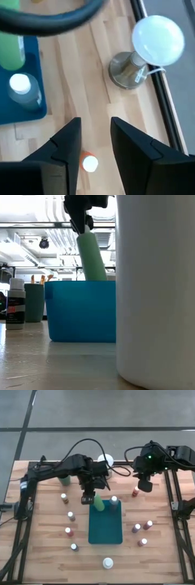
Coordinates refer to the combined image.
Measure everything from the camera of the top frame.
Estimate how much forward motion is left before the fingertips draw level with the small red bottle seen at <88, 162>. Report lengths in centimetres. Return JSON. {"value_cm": 15.1}
